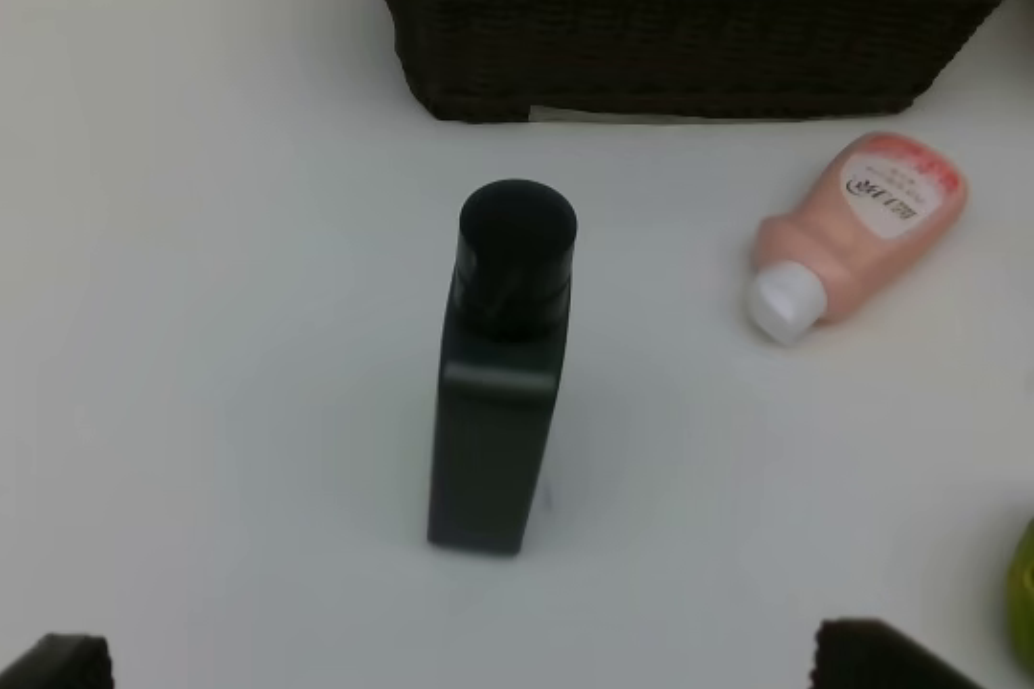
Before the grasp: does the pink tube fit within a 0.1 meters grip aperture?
Yes.
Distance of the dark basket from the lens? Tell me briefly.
About 0.483 meters from the camera.
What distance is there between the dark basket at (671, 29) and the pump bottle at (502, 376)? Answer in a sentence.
The distance is about 0.234 meters.
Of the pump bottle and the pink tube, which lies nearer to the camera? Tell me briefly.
Closer: the pump bottle
